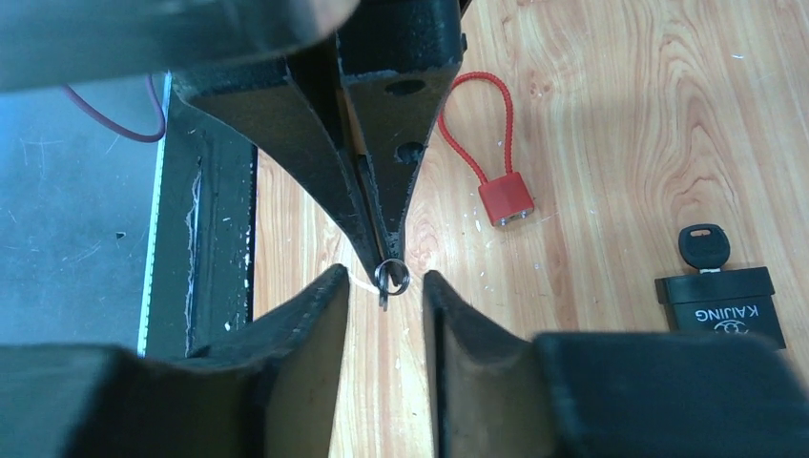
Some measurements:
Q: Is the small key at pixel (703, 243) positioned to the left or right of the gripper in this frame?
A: right
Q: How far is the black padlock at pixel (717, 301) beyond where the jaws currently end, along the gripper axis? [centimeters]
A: 3.9 centimetres
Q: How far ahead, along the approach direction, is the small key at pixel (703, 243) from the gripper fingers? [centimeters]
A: 7.4 centimetres
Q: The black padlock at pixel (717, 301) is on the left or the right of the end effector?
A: right
